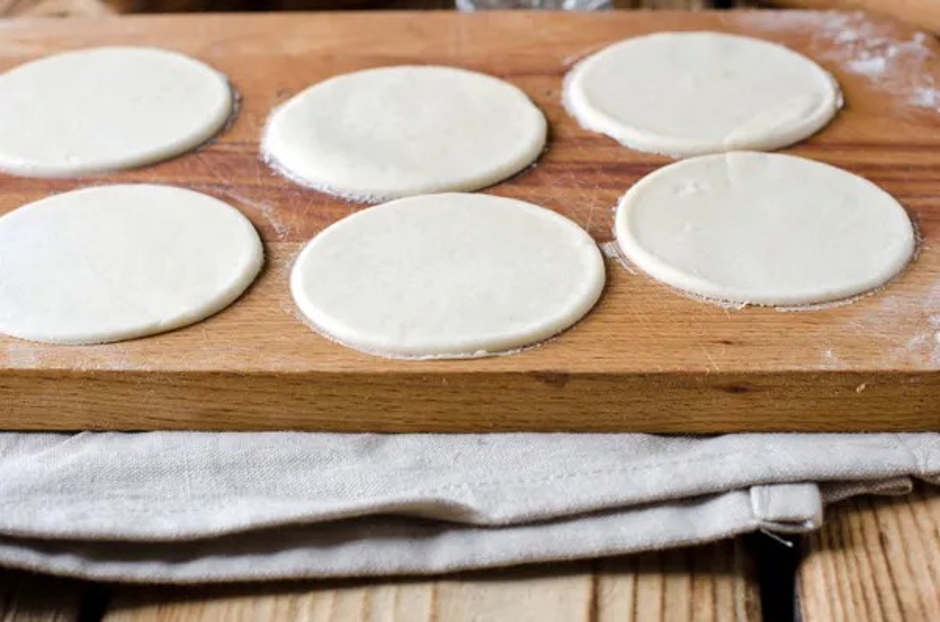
Of the surface at (857, 301) and the surface at (256, 113), the one sitting further away is the surface at (256, 113).
Of the surface at (0, 282) and the surface at (553, 115), the one in front from the camera's view is the surface at (0, 282).
The camera sees the raw dough round at (448, 276) at a depth of 47.9 centimetres.
Between the raw dough round at (448, 276) and the surface at (0, 282), the distance is 13.1 centimetres.
